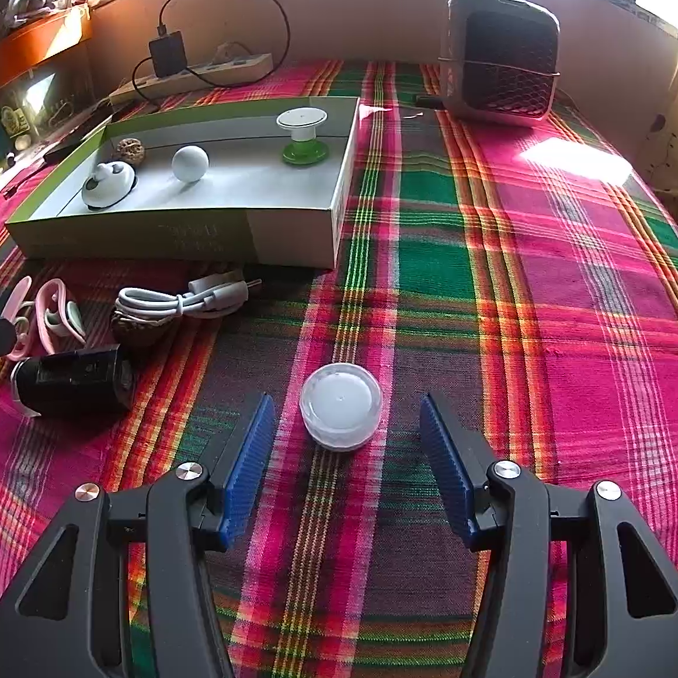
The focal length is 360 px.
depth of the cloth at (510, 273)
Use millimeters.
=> About 170 mm.
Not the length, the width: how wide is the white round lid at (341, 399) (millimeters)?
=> It's about 26 mm across.
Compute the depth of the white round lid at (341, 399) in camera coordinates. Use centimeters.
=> About 11.5 cm from the camera.
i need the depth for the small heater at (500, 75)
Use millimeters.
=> It's 246 mm away.
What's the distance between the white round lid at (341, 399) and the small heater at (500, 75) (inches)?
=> Roughly 12.0 in.
